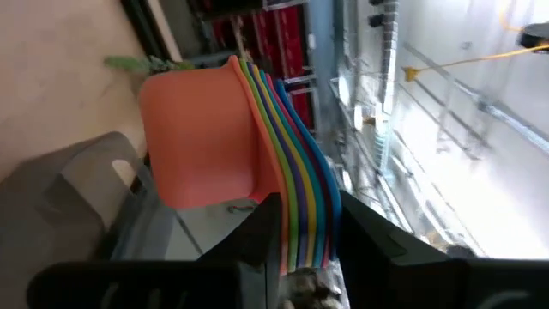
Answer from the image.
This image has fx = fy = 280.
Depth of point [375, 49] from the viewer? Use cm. 444.8cm.
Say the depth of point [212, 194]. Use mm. I'd say 146mm.
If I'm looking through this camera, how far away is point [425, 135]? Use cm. Approximately 387.3cm.
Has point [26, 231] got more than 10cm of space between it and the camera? yep
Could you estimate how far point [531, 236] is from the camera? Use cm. It's roughly 255.6cm from the lens.
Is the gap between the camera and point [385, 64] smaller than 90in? nope
